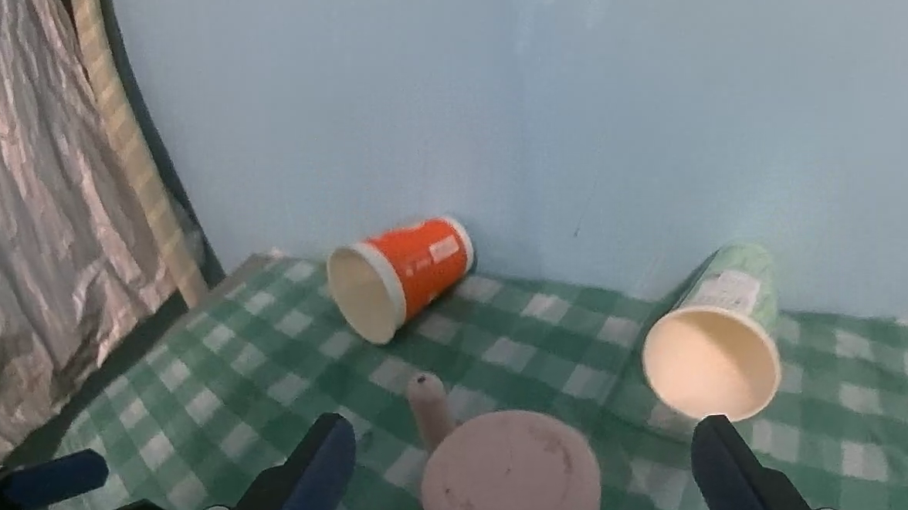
[request] Is the orange paper cup at pixel (381, 280) thinner than 5.3 inches in width? Reply YES or NO.
[reply] YES.
[request] Relative to the green paper cup at pixel (707, 356), tell me if the orange paper cup at pixel (381, 280) is right or left in the image.
[reply] left
